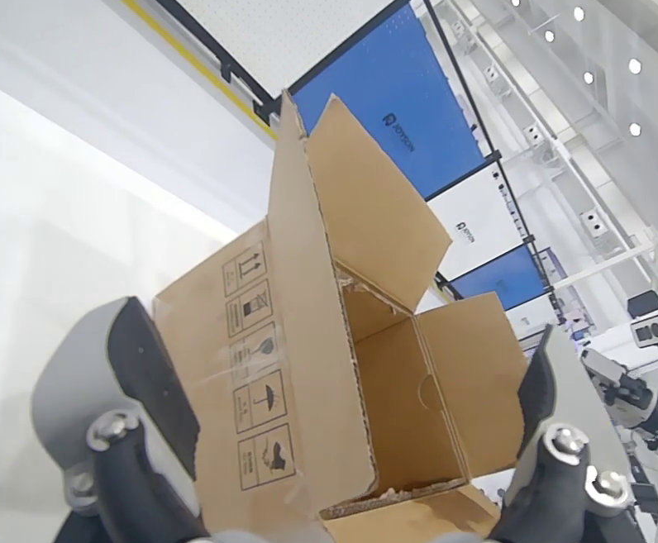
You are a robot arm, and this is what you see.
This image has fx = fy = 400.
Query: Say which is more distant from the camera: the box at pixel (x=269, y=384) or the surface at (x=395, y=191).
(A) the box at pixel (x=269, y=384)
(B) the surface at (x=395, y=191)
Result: (B) the surface at (x=395, y=191)
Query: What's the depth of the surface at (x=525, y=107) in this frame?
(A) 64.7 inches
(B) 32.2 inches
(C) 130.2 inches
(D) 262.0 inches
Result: (D) 262.0 inches
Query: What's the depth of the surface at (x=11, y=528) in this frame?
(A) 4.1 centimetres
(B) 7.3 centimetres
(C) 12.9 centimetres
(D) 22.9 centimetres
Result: (D) 22.9 centimetres
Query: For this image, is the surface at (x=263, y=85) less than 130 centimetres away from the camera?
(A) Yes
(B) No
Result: (B) No
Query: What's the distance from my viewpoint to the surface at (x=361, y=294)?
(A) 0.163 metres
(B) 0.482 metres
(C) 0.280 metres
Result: (B) 0.482 metres
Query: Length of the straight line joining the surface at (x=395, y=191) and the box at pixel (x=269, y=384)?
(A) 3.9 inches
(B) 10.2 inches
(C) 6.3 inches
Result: (B) 10.2 inches
